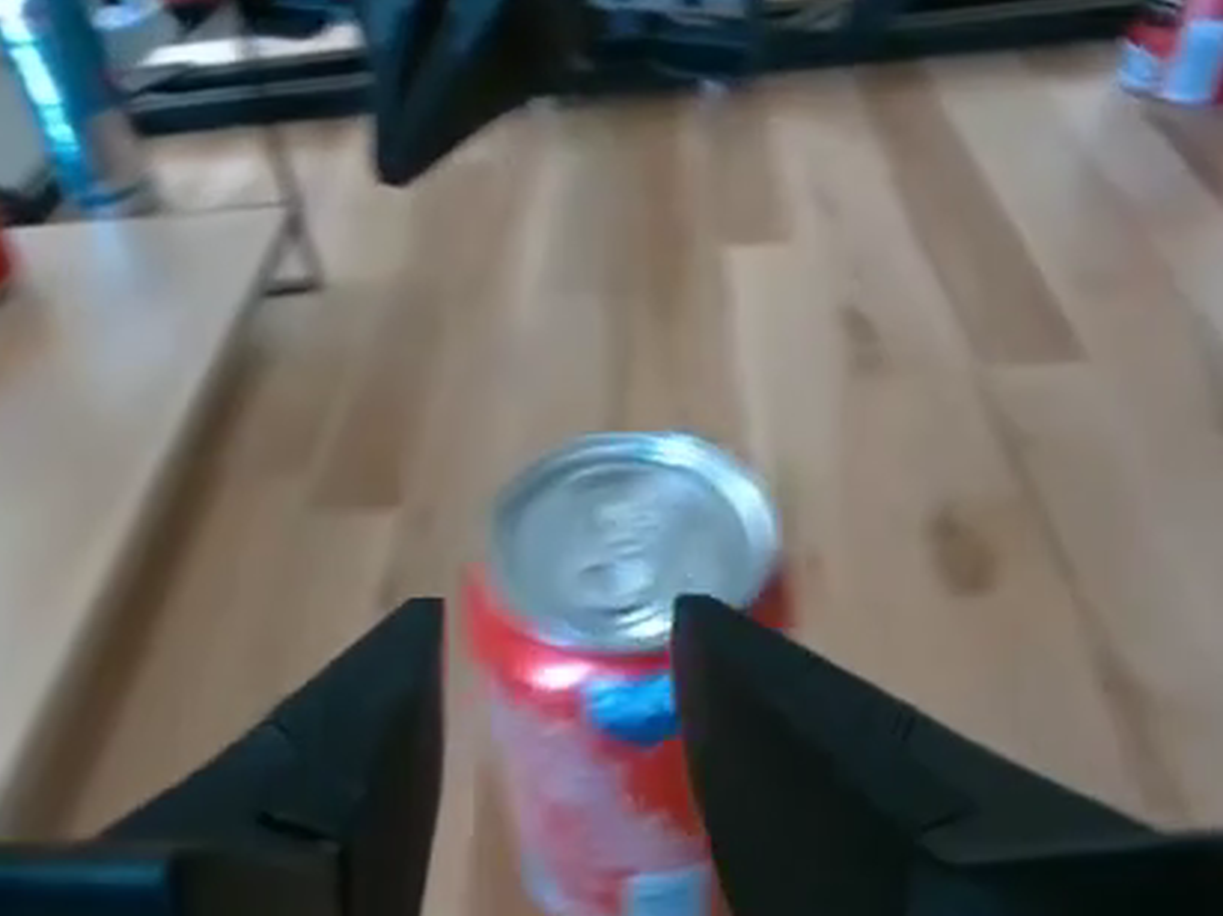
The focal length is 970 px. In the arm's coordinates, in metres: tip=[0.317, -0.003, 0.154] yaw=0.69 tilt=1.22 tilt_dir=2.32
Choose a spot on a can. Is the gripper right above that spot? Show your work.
Can: at (620, 688)
Spot straight below the gripper: below the image
Error right in the image ≈ 0.006 m
Error up in the image ≈ 0.031 m
Image right, in the arm's axes = (cos(yaw), sin(yaw)) = (cos(0.69), sin(0.69)) = (0.771, 0.637)
Image up, in the arm's axes = (-sin(yaw), cos(yaw)) = (-0.637, 0.771)
Move = error right × image right + error up × image up = 0.006 × (0.771, 0.637) + 0.031 × (-0.637, 0.771) = (-0.015, 0.028) m
Target = tip + move = (0.317, -0.003) + (-0.015, 0.028) = (0.302, 0.025) m
Length of the move = √((-0.015)² + 0.028²) = 0.032 m
Lined up (within 0.02 m)? 0.032 ≥ 0.02, so no
